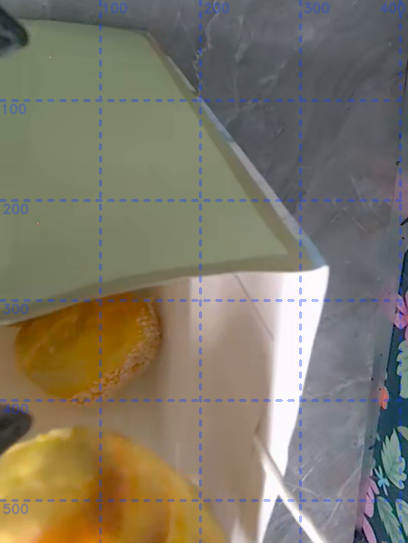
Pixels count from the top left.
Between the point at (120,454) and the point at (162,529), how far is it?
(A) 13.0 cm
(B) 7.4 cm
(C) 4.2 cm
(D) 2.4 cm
(D)
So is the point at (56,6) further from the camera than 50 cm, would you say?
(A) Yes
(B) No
(B)
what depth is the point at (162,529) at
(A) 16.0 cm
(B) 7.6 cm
(A)
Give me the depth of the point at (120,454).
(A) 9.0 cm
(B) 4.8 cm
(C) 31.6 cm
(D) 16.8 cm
(D)
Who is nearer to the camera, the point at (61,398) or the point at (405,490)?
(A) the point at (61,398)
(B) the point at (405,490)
(A)
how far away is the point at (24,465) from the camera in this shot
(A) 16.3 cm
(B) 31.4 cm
(A)
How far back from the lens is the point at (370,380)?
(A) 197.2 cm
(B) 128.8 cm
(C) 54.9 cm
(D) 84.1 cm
(C)
